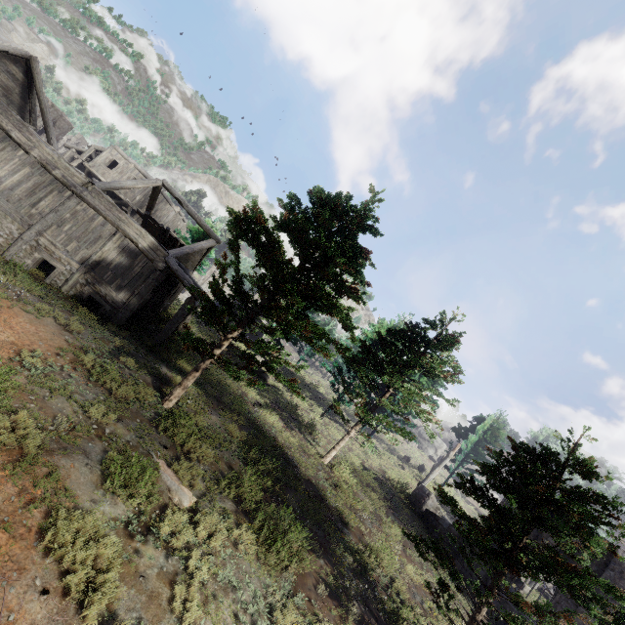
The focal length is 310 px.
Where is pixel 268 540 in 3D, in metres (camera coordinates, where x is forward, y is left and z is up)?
(8.61, 1.22, -6.28)

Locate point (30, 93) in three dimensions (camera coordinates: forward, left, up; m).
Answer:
(19.14, 17.26, 13.43)

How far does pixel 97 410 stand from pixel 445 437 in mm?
82924

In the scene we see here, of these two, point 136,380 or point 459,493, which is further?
point 459,493

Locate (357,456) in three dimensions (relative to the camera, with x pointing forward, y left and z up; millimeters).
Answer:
(23641, -3435, -10897)

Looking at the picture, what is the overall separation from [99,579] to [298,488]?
884cm

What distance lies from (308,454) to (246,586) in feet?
34.2

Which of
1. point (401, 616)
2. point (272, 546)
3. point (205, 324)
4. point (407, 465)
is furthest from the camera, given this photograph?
point (407, 465)

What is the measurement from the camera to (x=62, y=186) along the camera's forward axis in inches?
551

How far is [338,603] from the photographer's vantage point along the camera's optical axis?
28.3ft

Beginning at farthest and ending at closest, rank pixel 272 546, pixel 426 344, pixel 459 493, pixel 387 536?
pixel 459 493, pixel 426 344, pixel 387 536, pixel 272 546

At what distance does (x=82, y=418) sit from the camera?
7.61 m

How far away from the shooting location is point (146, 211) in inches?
831

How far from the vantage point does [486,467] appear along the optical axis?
9195mm

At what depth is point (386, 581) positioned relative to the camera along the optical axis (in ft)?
36.5

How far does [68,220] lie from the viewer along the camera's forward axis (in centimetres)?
1397

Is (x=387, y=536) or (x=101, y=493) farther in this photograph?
(x=387, y=536)

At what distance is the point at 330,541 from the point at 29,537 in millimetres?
8987

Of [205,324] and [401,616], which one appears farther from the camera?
[205,324]

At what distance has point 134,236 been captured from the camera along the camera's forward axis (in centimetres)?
1466

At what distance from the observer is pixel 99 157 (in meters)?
27.7

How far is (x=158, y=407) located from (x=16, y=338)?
4.36 meters

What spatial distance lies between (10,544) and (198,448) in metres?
5.59
